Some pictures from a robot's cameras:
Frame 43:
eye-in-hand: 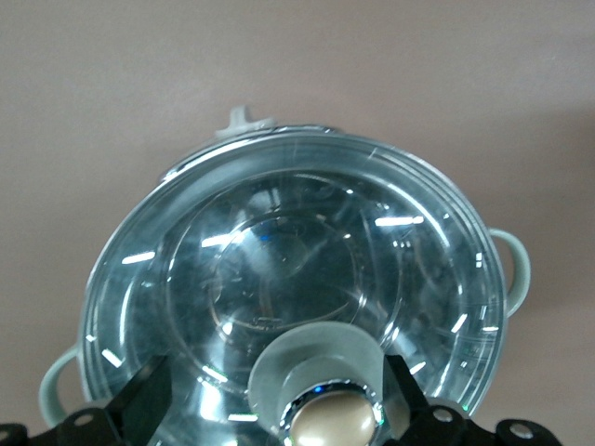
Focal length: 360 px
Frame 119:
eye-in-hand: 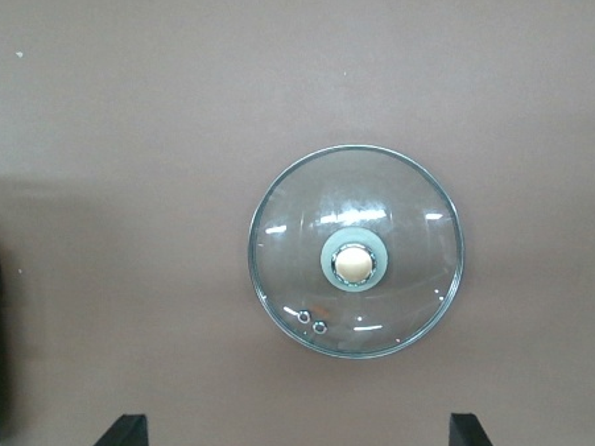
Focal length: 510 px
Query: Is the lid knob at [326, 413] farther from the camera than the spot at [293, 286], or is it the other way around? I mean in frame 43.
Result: The spot at [293, 286] is more distant.
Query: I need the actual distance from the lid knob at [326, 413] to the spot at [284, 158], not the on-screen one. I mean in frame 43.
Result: That's roughly 11.5 centimetres.
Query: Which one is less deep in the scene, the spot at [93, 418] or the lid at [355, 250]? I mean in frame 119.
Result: That would be the lid at [355, 250].
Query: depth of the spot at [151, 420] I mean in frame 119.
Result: Estimated at 62.9 centimetres.
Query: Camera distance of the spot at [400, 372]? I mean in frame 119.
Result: 58.8 centimetres, roughly.
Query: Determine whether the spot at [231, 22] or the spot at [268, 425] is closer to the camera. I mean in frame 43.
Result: The spot at [268, 425] is nearer the lens.
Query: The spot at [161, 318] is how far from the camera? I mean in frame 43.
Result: Roughly 20.0 centimetres.
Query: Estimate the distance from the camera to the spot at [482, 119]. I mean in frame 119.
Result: About 54.0 centimetres from the camera.
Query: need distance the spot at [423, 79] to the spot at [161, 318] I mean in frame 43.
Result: Close to 28.6 centimetres.
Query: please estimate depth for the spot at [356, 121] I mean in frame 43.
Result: 31.9 centimetres or so.
